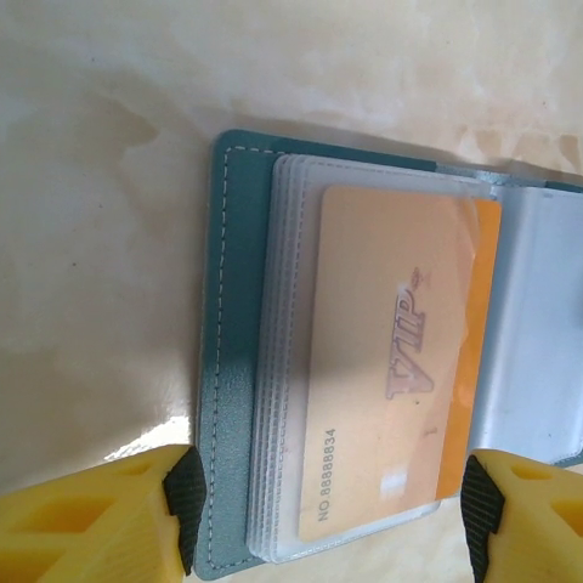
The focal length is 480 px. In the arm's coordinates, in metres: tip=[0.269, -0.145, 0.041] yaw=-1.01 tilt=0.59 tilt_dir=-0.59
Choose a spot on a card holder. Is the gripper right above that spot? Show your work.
Card holder: at (232, 364)
Where the gripper would land: (296, 435)
Gap right in the picture ≈ -0.012 m
Gap up in the picture ≈ 0.017 m
Picture right, in the arm's axes = (cos(yaw), sin(yaw)) = (cos(-1.01), sin(-1.01)) = (0.532, -0.847)
Picture up, in the arm's axes = (-sin(yaw), cos(yaw)) = (0.847, 0.532)
Move = gap right * picture right + gap up * picture up = -0.012 * (0.532, -0.847) + 0.017 * (0.847, 0.532) = (0.008, 0.019) m
New position = tip + move = (0.269, -0.145) + (0.008, 0.019) = (0.277, -0.126) m
Distance to move = sqrt(0.008^2 + 0.019^2) = 0.021 m
Lined up (within 0.02 m)? 0.021 >= 0.02, so no
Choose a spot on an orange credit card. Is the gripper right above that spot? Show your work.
Orange credit card: at (396, 364)
Where the gripper would land: (296, 435)
Gap right in the picture ≈ 0.027 m
Gap up in the picture ≈ 0.013 m
Picture right, in the arm's axes = (cos(yaw), sin(yaw)) = (cos(-1.01), sin(-1.01)) = (0.532, -0.847)
Picture up, in the arm's axes = (-sin(yaw), cos(yaw)) = (0.847, 0.532)
Move = gap right * picture right + gap up * picture up = 0.027 * (0.532, -0.847) + 0.013 * (0.847, 0.532) = (0.025, -0.016) m
New position = tip + move = (0.269, -0.145) + (0.025, -0.016) = (0.294, -0.161) m
Distance to move = sqrt(0.025^2 + (-0.016)^2) = 0.030 m
Lined up (within 0.02 m)? 0.030 >= 0.02, so no
